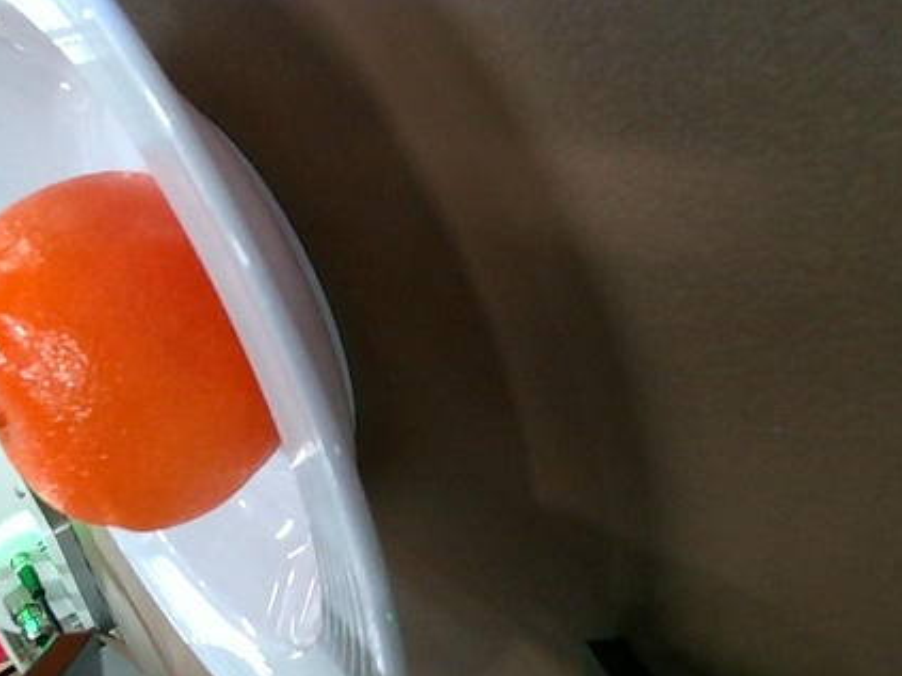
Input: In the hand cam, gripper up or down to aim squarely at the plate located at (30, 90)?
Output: up
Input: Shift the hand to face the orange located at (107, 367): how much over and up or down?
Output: left: 0.04m / up: 0.06m
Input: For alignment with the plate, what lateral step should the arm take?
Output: left: 0.08m
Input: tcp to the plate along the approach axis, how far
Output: 0.05m
